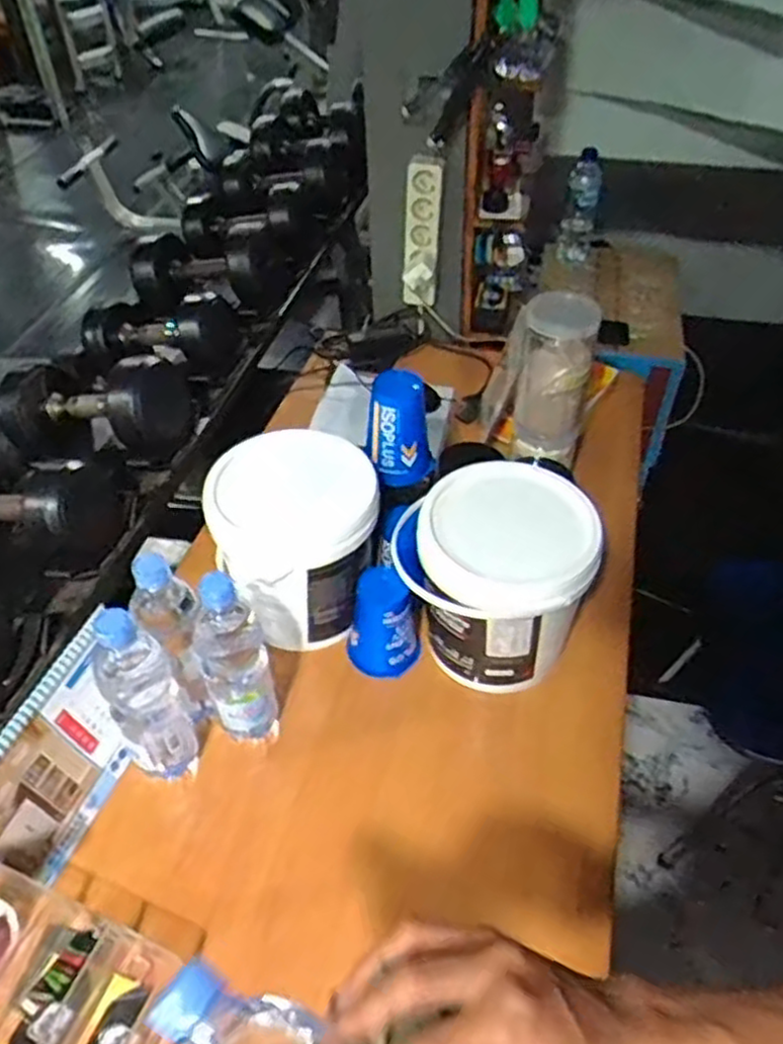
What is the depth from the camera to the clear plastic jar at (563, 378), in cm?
103.0
